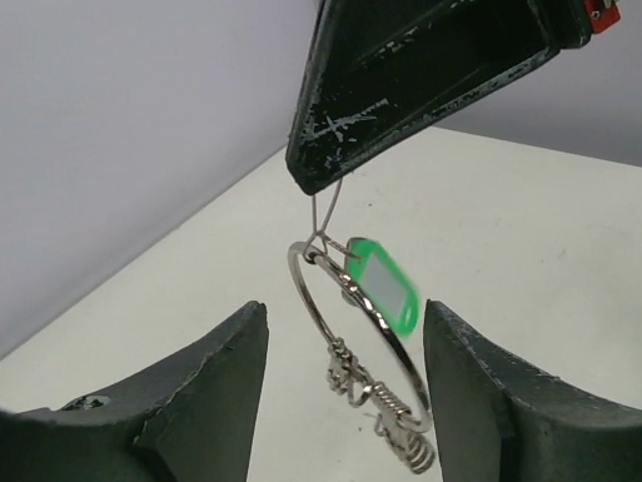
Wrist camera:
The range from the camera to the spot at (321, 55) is 136 mm.
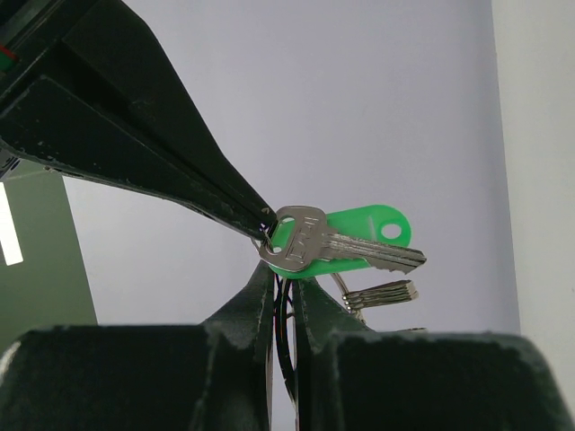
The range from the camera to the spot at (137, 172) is 102 mm.
